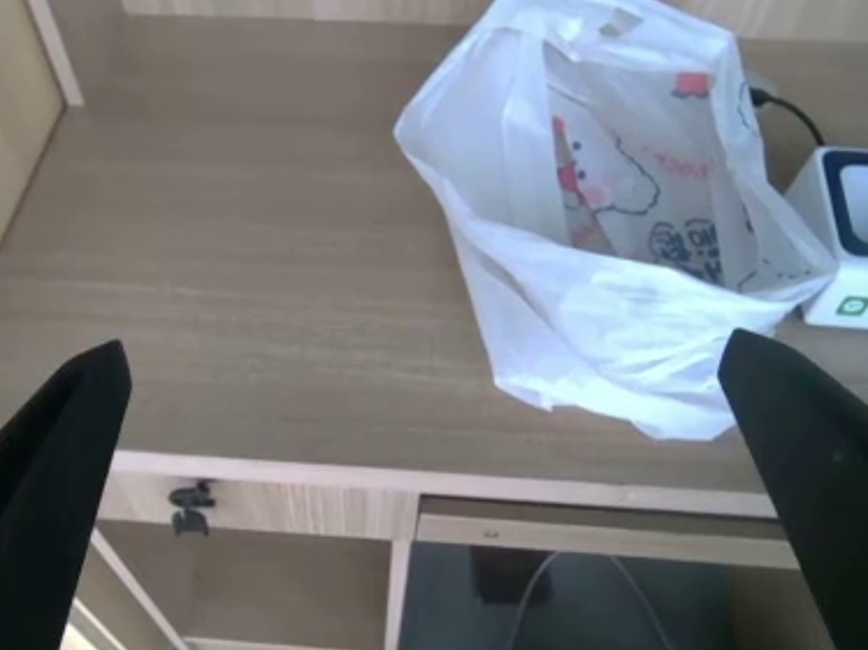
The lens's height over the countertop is 405 mm.
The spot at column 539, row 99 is 49 mm above the countertop.
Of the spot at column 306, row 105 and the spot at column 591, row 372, the spot at column 591, row 372 is higher.
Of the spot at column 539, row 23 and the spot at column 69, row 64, the spot at column 69, row 64 is lower.
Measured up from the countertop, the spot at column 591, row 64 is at 57 mm.
